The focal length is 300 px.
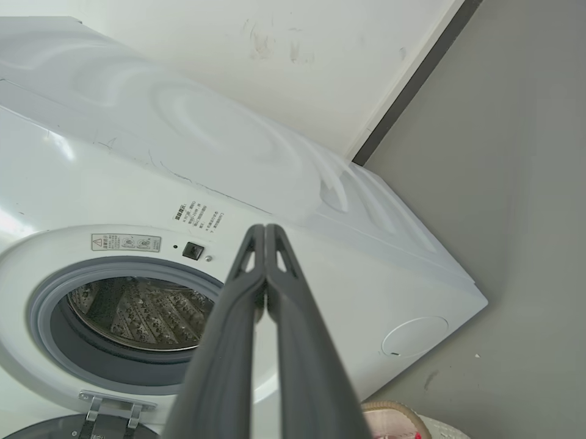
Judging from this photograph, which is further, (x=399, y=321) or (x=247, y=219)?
(x=399, y=321)

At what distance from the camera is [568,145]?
0.509 metres

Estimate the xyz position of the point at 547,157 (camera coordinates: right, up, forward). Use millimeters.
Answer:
(424, 105, 534)

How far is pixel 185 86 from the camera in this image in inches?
23.17

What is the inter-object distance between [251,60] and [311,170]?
16.56 inches

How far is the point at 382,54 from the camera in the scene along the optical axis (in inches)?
32.49

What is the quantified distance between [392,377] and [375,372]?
0.050 m

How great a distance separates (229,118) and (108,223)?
339 mm

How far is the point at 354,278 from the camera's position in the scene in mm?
416

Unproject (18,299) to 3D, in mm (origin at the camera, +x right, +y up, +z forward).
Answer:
(-375, -110, 370)

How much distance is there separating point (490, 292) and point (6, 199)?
2.267 ft

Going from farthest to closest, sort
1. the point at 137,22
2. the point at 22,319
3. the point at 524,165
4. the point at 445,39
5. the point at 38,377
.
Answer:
the point at 445,39 → the point at 137,22 → the point at 524,165 → the point at 38,377 → the point at 22,319

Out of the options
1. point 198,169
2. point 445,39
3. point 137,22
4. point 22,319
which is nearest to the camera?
point 198,169

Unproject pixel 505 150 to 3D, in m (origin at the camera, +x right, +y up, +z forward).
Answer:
(0.401, 0.131, 0.603)

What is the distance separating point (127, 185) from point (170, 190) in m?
0.042

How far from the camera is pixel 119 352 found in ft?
1.820

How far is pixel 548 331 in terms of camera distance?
0.447 m

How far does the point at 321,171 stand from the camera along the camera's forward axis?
0.627 meters

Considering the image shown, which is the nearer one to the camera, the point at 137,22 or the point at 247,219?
the point at 247,219

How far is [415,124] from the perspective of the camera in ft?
2.834

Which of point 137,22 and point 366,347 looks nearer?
point 366,347

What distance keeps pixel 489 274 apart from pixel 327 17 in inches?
27.19

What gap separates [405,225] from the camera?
0.625 meters
